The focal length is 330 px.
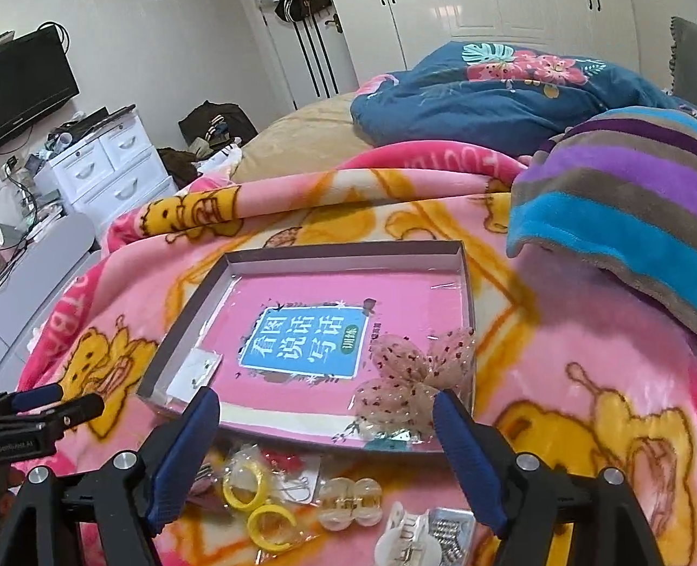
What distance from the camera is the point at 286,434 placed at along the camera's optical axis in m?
0.256

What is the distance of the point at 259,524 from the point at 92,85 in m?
2.119

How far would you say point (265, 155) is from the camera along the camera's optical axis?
0.903m

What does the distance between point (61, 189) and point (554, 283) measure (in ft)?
5.142

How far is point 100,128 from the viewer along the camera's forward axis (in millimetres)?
1057

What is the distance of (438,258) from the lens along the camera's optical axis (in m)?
0.363

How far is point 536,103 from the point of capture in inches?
16.27

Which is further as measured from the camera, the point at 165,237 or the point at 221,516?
the point at 165,237

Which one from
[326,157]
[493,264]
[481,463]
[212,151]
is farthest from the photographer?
[212,151]

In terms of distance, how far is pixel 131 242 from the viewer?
545 mm

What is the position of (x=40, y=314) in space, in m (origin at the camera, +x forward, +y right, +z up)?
(0.819, -1.115, -0.088)

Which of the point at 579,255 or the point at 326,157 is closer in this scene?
the point at 579,255

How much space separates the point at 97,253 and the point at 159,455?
4.625 feet

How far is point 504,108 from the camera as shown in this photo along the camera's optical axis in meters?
0.436

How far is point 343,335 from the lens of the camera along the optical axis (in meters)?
0.322

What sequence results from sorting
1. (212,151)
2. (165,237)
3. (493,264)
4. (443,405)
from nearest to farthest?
(443,405), (493,264), (165,237), (212,151)

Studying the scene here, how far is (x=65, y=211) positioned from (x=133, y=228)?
0.956 m

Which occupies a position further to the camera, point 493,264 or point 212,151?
point 212,151

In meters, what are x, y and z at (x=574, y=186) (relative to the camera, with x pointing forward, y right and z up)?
(0.237, 0.201, 0.089)

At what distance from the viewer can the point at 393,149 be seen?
51.7 centimetres

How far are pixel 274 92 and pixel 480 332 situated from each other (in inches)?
137.44

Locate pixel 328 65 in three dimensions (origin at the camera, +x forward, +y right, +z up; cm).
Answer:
(269.8, -15.7, 209.4)

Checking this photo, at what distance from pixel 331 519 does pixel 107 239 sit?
645mm
